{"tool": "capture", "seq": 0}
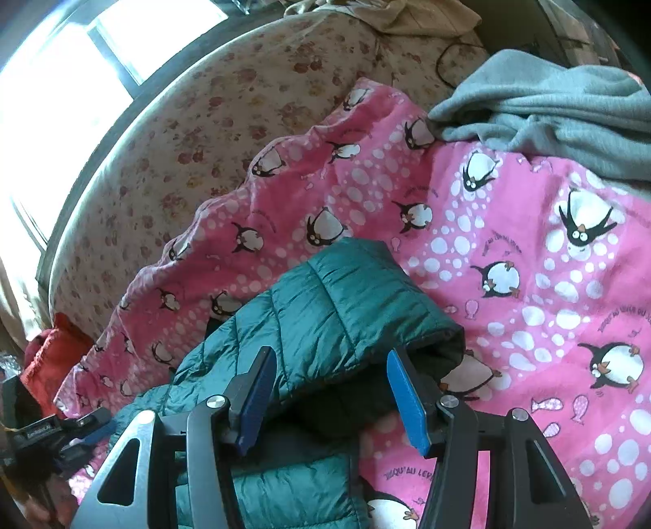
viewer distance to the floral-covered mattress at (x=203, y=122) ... 32.6 centimetres
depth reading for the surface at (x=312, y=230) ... 32.8 centimetres
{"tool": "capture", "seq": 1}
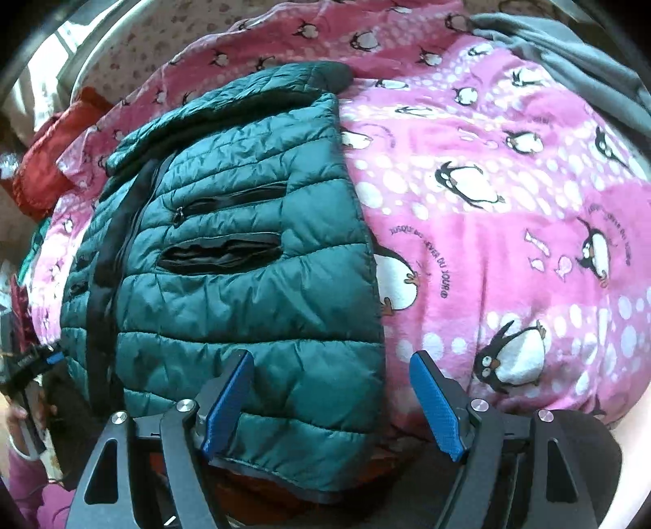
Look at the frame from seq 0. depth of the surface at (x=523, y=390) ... 11.8 centimetres
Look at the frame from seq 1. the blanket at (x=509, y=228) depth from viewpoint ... 13.6 centimetres
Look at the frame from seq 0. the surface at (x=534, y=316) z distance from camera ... 15.4 centimetres
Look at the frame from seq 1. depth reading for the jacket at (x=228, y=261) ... 14.5 centimetres
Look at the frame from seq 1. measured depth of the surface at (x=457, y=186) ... 16.2 centimetres
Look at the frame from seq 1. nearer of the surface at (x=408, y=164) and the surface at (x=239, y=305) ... the surface at (x=239, y=305)
